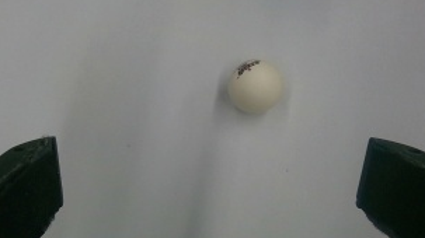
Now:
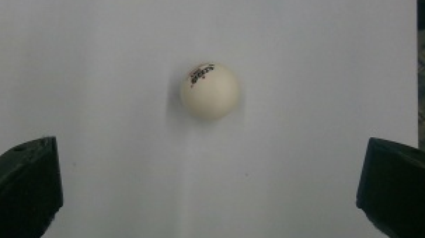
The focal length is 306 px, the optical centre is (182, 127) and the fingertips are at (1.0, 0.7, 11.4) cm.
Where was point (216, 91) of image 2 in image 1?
[258, 83]
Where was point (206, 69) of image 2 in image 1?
[252, 63]
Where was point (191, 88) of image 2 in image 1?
[237, 80]
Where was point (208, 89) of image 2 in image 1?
[251, 80]
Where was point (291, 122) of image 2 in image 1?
[335, 122]
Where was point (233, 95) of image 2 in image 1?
[276, 89]
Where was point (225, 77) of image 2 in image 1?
[268, 71]
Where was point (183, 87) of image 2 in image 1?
[230, 79]
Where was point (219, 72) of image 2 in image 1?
[263, 66]
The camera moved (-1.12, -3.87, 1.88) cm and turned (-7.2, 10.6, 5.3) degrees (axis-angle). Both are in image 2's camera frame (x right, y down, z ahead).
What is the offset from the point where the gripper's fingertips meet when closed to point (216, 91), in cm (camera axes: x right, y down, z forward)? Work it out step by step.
In image 1: (258, 83)
Lens distortion: small
Corrected for the turn = (258, 83) rotated by (7.2, -10.6, -5.3) degrees = (195, 40)
Parallax in y = 40 − 91 = -51 px
Pixels from centre = 40 − 127 = -87 px
Depth = (focal length × move down − pixels from centre × move ahead) ÷ parallax = (306 × (-3.87) − (-87) × 1.88) ÷ (-51) = (-1184.22 − (-163.56)) ÷ (-51) = -1020.66 ÷ (-51) = 20.0 cm
Right of the camera = (x − centre x) × depth ÷ focal length = (216 − 182) × 20.0 ÷ 306 = 2.2 cm
Down from the camera = (y − centre y) × depth ÷ focal length = (91 − 127) × 20.0 ÷ 306 = -2.4 cm
Offset = (right, down, depth) − fingertips = (2.2, -2.4, 20.0) − (1.0, 0.7, 11.4) = (1.2, -3.1, 8.6) cm
Would the fingertips close on that exact spot? no
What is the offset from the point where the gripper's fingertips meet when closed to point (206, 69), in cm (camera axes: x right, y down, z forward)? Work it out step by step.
In image 1: (252, 63)
Lens distortion: small
Corrected for the turn = (252, 63) rotated by (7.2, -10.6, -5.3) degrees = (188, 20)
Parallax in y = 20 − 69 = -49 px
Pixels from centre = 20 − 127 = -107 px
Depth = (focal length × move down − pixels from centre × move ahead) ÷ parallax = (306 × (-3.87) − (-107) × 1.88) ÷ (-49) = (-1184.22 − (-201.16)) ÷ (-49) = -983.06 ÷ (-49) = 20.1 cm
Right of the camera = (x − centre x) × depth ÷ focal length = (206 − 182) × 20.1 ÷ 306 = 1.6 cm
Down from the camera = (y − centre y) × depth ÷ focal length = (69 − 127) × 20.1 ÷ 306 = -3.8 cm
Offset = (right, down, depth) − fingertips = (1.6, -3.8, 20.1) − (1.0, 0.7, 11.4) = (0.6, -4.5, 8.7) cm
Would the fingertips close on that exact spot? no
